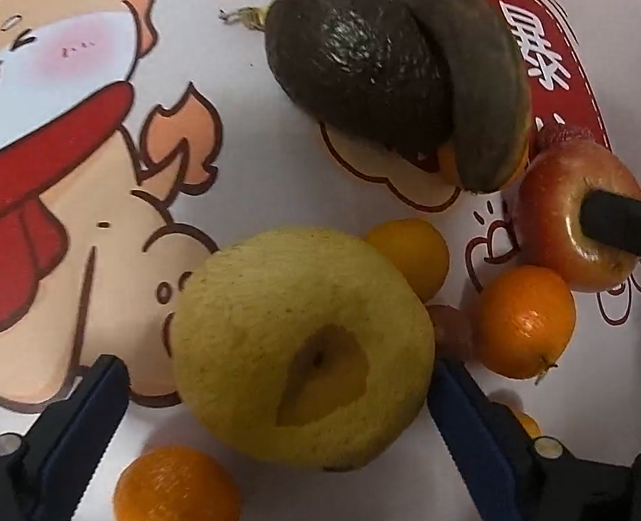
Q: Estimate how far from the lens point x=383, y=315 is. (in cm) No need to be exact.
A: 9 cm.
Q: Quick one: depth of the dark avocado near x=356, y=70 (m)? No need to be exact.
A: 0.13 m.
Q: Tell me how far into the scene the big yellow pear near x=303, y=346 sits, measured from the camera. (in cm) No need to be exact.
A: 9 cm.
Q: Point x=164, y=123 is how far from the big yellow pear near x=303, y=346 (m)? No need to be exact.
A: 0.11 m.
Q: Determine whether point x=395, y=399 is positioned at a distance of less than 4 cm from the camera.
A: No.
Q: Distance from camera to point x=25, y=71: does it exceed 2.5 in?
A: Yes.
